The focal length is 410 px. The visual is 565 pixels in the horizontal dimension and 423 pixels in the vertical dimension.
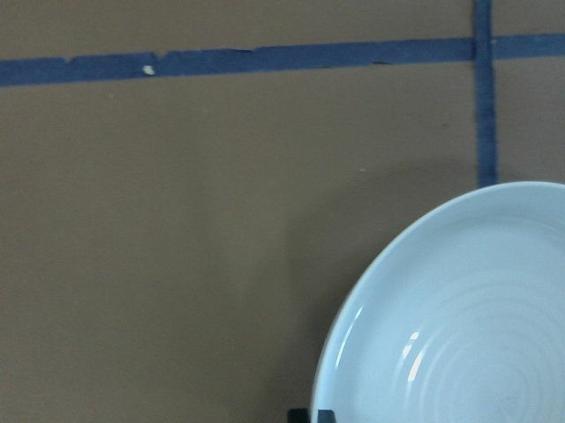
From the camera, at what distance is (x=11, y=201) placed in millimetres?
152

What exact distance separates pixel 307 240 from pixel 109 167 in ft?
0.270

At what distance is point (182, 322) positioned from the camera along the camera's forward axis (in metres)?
0.163

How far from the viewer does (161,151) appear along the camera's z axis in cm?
15.9

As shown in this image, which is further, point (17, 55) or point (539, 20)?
point (539, 20)

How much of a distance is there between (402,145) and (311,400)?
0.375 ft

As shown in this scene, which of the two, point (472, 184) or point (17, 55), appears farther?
point (472, 184)

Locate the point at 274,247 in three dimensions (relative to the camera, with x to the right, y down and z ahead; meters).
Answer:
(-0.003, 0.014, 0.167)

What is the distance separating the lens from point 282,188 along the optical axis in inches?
6.56

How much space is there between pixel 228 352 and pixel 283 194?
0.068m

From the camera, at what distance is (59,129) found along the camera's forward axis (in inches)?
6.06

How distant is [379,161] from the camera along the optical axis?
0.564ft

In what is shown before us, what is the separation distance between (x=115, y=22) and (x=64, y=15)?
0.018m

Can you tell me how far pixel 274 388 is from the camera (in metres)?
0.169

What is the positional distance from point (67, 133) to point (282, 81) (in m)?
0.085

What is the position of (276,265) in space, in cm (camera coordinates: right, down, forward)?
(-0.3, 2.1, 16.7)

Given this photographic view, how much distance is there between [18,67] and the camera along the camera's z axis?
5.95 inches

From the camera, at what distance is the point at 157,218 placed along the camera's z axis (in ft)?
0.525

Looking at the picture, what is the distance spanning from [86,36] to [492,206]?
17.2 cm

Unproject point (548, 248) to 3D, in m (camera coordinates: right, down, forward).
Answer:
(0.113, 0.015, 0.174)

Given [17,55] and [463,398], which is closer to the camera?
[17,55]
